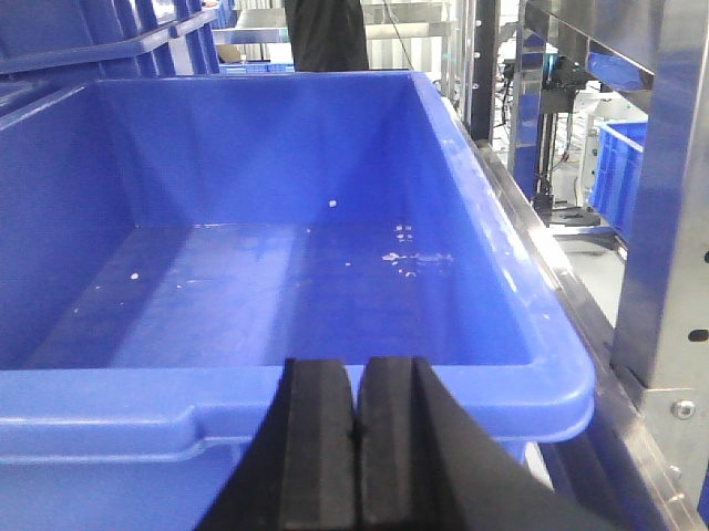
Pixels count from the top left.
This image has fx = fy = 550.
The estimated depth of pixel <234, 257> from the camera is 55.9 cm.
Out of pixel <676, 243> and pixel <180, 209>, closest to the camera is pixel <676, 243>.
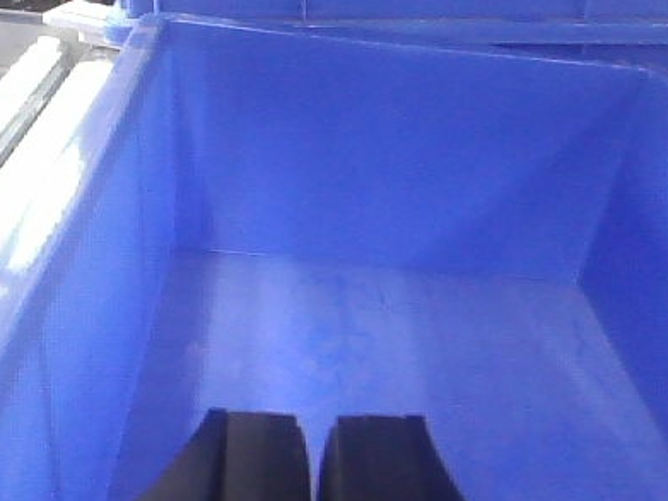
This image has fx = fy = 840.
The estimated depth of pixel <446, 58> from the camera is 55.7 cm.
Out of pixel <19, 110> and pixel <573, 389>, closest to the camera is pixel <573, 389>.
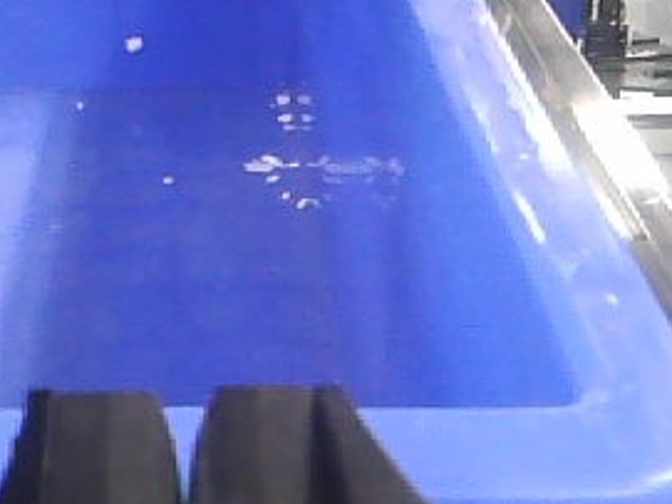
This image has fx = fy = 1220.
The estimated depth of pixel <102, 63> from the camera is 60.0 cm.
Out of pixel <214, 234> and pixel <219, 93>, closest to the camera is pixel <214, 234>.
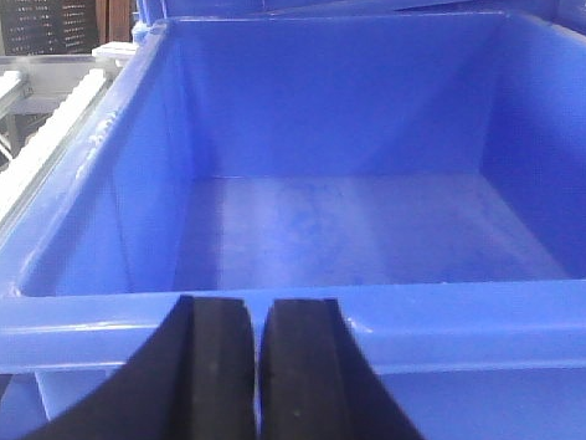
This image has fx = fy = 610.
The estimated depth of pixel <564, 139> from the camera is 49.7 cm.
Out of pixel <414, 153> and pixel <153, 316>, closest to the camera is pixel <153, 316>.
